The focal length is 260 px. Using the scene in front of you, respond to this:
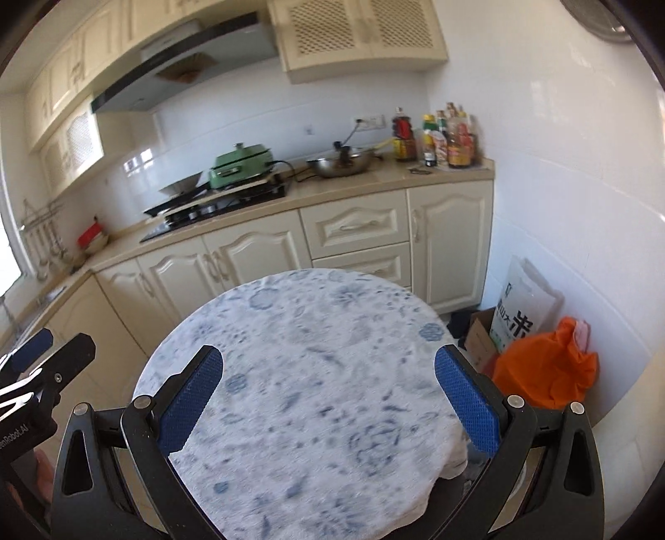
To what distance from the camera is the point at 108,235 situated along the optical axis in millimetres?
1425

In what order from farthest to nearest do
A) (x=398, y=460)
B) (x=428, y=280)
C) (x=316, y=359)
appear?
(x=428, y=280), (x=316, y=359), (x=398, y=460)

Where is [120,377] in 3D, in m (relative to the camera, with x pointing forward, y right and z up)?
(1.036, -1.193, -0.606)

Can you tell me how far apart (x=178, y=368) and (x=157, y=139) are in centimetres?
147.9

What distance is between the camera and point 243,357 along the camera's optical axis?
1.314 ft

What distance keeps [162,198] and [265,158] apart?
2.911 feet

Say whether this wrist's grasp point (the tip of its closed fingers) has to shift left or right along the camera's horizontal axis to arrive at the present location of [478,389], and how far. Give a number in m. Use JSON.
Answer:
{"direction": "right", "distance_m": 0.053}

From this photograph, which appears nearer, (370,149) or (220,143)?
(370,149)

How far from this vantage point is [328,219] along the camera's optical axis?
0.931 m

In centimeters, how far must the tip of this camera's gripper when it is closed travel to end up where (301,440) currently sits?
21.5

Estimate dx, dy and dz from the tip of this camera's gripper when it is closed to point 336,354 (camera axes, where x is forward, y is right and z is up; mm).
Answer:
(243, 14, -85)

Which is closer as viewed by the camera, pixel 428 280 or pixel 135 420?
pixel 135 420

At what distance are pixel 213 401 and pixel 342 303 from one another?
0.284m

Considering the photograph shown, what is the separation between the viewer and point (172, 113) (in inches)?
43.52

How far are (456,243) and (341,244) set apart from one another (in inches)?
20.12

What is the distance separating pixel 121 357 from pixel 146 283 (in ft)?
1.799

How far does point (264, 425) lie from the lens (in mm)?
287

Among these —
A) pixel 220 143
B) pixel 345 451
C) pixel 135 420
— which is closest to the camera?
pixel 135 420

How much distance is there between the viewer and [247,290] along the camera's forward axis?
58.0 centimetres

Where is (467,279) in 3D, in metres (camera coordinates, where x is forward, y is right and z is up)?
(1.119, 0.684, -0.030)

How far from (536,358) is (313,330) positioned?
0.654 meters

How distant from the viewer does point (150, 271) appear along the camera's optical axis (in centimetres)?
100.3

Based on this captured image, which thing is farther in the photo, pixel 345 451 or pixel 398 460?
pixel 345 451

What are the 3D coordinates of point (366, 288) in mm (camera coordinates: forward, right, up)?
(494, 77, -30)

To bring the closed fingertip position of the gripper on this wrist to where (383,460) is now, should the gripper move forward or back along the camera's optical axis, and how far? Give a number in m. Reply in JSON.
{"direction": "forward", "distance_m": 0.092}

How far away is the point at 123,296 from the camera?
1073mm

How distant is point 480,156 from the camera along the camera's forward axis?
0.895m
